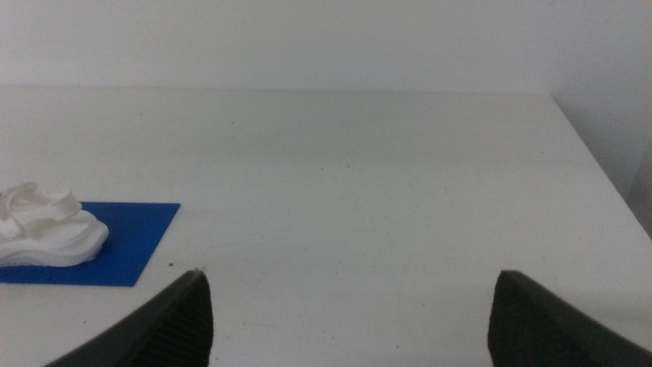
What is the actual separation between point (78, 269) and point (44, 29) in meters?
0.437

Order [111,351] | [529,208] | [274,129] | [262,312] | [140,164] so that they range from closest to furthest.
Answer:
[111,351], [262,312], [529,208], [140,164], [274,129]

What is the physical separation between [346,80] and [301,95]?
67 millimetres

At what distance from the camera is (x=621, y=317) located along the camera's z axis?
0.306 meters

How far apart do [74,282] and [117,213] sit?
8.1 centimetres

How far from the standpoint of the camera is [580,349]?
81 millimetres

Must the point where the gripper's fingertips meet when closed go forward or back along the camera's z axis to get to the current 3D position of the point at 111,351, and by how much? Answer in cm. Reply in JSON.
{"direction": "back", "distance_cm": 4.2}

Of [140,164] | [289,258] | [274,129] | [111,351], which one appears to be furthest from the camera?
[274,129]

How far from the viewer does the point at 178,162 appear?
0.479m

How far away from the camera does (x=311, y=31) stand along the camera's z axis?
597 millimetres

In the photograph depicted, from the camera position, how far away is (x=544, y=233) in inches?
14.96

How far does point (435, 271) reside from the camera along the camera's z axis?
346mm

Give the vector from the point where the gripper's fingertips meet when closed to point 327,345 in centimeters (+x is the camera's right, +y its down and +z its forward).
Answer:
(-0.6, 7.2, 17.5)

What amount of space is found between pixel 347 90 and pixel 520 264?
0.364 meters

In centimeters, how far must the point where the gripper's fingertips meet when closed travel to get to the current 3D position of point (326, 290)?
21.7

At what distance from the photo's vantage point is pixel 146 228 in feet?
1.275

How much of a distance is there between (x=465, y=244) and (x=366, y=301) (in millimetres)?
103

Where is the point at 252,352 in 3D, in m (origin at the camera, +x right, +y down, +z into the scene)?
(-0.046, 0.105, 0.288)

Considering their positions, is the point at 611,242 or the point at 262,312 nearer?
the point at 262,312

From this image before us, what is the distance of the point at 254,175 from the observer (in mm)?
458

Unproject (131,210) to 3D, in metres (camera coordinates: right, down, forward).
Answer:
(-0.171, 0.025, 0.408)

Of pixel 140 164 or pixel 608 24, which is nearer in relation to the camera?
pixel 140 164

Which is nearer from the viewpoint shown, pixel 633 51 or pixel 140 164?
pixel 140 164

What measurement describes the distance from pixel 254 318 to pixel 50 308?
142 mm

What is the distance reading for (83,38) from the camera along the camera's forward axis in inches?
24.76

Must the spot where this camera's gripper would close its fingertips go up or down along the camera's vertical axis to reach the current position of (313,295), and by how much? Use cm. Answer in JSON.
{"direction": "down", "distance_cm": 4.8}

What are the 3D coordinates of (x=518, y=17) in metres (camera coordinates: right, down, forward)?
(0.233, -0.200, 0.563)
